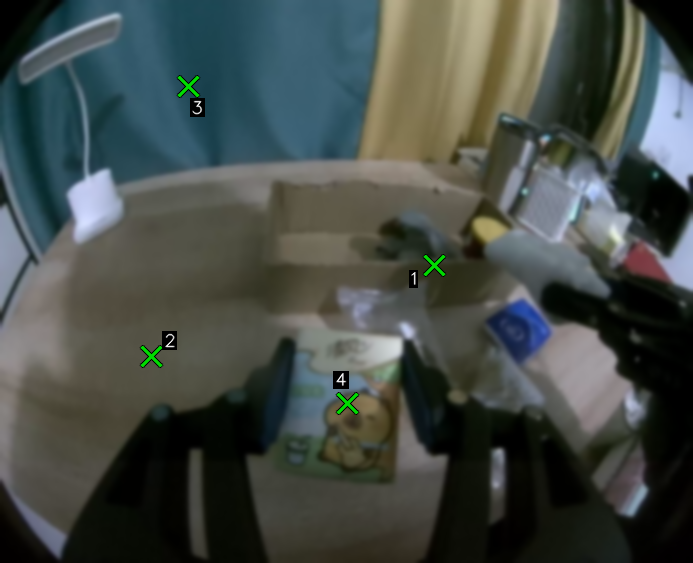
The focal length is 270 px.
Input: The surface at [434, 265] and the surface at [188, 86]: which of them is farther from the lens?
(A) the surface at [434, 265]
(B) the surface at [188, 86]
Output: B
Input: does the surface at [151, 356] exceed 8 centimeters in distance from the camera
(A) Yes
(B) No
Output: A
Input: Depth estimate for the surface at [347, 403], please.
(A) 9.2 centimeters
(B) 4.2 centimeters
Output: A
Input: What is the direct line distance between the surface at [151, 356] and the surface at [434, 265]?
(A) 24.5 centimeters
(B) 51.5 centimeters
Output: A
